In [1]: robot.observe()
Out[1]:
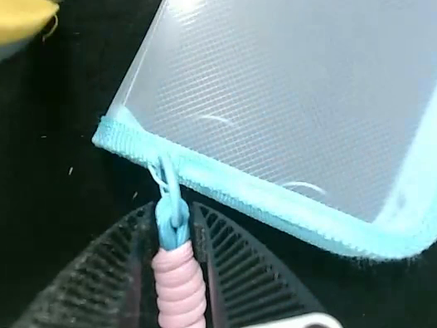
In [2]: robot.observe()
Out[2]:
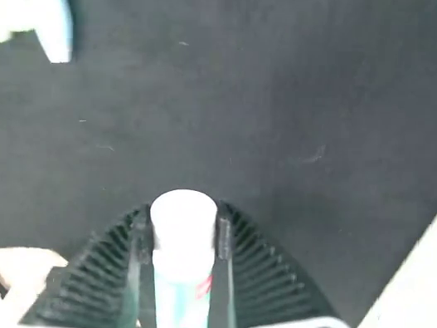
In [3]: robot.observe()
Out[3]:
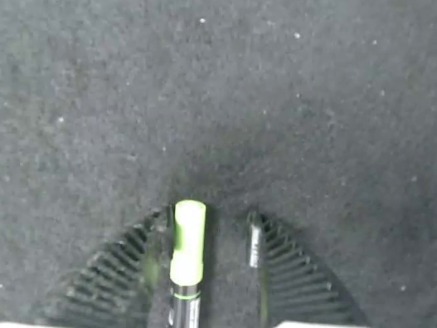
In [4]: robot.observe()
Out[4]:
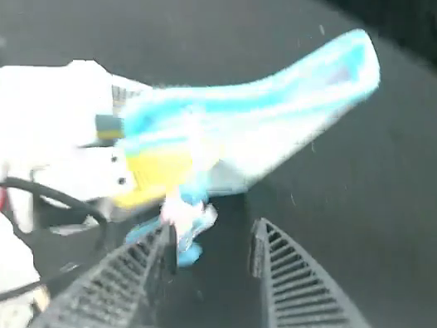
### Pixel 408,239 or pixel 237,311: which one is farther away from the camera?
pixel 408,239

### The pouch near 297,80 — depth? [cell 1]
about 15.8 cm

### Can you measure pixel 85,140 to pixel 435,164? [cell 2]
about 18.3 cm

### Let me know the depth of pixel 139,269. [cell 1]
about 10.2 cm

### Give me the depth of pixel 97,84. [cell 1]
about 15.5 cm

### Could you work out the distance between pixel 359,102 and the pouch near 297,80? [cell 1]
about 2.7 cm

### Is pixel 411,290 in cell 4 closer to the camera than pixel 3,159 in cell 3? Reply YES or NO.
NO

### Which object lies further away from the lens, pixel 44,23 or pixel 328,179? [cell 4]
pixel 44,23

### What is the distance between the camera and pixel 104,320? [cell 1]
about 8.1 cm

